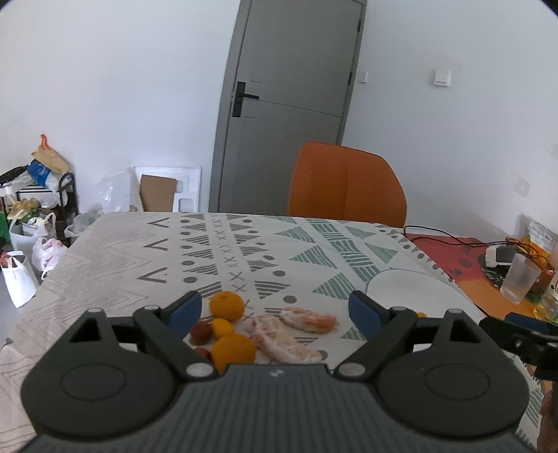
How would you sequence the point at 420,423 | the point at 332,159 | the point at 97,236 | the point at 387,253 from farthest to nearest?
1. the point at 332,159
2. the point at 387,253
3. the point at 97,236
4. the point at 420,423

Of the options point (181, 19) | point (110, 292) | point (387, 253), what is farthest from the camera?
point (181, 19)

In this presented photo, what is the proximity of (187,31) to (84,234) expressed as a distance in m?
1.52

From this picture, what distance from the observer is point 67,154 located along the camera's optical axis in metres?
1.29

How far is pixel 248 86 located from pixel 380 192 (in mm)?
1121

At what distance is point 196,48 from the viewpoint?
1265 millimetres

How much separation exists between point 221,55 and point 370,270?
1568 mm

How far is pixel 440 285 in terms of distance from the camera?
14.30 inches

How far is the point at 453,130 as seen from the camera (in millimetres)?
881

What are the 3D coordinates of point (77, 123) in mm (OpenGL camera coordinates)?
(-1328, 727, -1229)

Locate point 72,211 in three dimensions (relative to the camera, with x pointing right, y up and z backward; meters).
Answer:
(-1.426, 0.152, -1.391)

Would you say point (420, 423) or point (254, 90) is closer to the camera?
point (420, 423)

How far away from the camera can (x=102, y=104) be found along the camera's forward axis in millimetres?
1240

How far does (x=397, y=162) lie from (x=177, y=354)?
4.756ft

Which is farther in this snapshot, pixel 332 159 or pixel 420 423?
pixel 332 159

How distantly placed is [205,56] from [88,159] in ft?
3.37

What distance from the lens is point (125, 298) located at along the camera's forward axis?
27.3 cm

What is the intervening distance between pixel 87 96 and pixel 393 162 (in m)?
1.95

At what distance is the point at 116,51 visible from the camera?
1.10 meters

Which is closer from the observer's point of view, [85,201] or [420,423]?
[420,423]

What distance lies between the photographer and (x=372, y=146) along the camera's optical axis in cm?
146.3

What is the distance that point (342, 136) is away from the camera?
1.79 metres

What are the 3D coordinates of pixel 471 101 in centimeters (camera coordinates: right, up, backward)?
(82.1, 55.5, -75.5)
